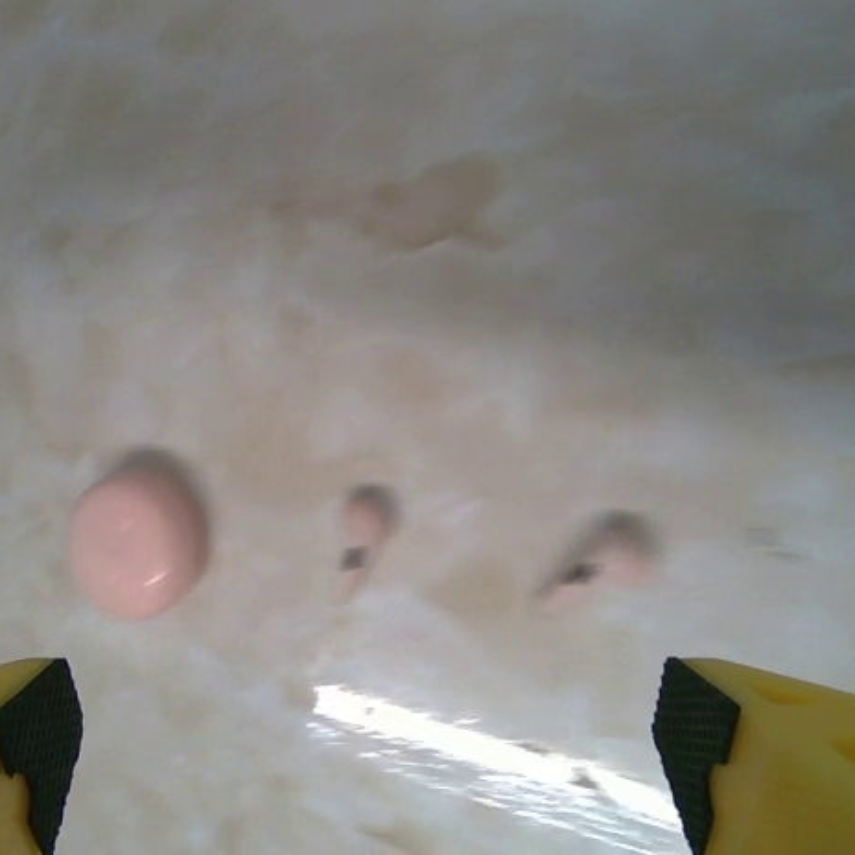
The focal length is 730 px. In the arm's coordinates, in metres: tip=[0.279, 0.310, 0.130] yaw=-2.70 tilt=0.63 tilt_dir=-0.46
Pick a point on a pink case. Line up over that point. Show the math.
Pink case: pixel (139, 540)
Spot straight below the gripper: (542, 557)
Offset right in the picture ≈ -0.126 m
Offset up in the picture ≈ 0.001 m
Picture right, in the arm's axes = (cos(yaw), sin(yaw)) = (cos(-2.70), sin(-2.70)) = (-0.904, -0.427)
Picture up, in the arm's axes = (-sin(yaw), cos(yaw)) = (0.427, -0.904)
Move = offset right × picture right + offset up × picture up = -0.126 × (-0.904, -0.427) + 0.001 × (0.427, -0.904) = (0.114, 0.053) m
New position = tip + move = (0.279, 0.310) + (0.114, 0.053) = (0.393, 0.363) m
Distance to move = √(0.114² + 0.053²) = 0.126 m
Already lined up (within 0.02 m)? 0.126 ≥ 0.02, so no
